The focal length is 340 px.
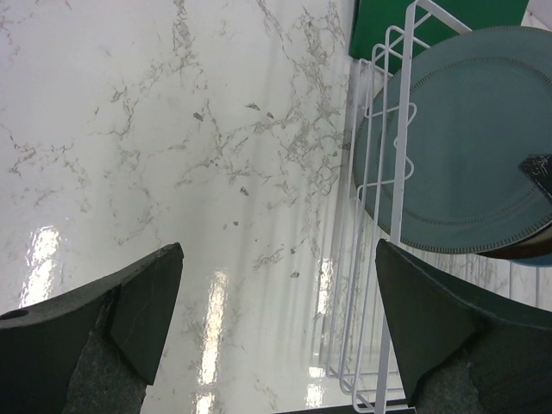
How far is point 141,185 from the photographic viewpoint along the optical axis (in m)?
0.297

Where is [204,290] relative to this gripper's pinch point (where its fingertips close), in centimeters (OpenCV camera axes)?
(-6.9, 5.8, 16.6)

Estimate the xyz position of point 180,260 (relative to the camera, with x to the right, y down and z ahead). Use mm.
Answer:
(-44, 23, 148)

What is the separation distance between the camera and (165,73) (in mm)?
316

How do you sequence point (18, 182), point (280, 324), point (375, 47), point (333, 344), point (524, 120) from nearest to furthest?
point (18, 182) < point (524, 120) < point (280, 324) < point (333, 344) < point (375, 47)

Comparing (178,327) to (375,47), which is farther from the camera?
(375,47)

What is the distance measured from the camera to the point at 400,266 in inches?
4.63

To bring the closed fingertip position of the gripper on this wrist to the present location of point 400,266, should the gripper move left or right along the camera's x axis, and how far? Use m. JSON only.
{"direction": "right", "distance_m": 0.043}

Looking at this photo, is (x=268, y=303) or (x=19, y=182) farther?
(x=268, y=303)

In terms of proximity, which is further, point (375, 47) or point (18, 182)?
point (375, 47)

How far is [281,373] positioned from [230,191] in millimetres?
192

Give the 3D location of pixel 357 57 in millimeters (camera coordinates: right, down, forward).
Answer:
(98, -193, 429)

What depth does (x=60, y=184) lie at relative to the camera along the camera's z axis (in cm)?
26.8

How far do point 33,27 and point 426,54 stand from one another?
0.367 metres

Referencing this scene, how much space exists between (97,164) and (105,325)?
23.4cm

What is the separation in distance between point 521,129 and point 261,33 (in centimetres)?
27.3

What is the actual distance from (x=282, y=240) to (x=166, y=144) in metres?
0.149

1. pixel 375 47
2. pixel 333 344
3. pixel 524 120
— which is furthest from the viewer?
pixel 375 47

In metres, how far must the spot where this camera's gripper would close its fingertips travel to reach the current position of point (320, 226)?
0.238

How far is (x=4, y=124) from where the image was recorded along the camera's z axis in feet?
0.836

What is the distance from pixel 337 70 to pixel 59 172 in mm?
322

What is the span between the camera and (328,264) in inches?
15.10

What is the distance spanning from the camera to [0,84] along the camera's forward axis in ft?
0.839

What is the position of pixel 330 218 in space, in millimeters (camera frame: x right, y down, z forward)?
(58, 12, 391)

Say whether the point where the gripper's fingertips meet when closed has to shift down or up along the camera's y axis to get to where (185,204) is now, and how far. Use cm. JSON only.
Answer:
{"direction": "up", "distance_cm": 2.2}

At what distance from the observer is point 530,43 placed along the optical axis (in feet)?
0.954

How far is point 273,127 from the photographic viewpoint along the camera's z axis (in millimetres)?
366
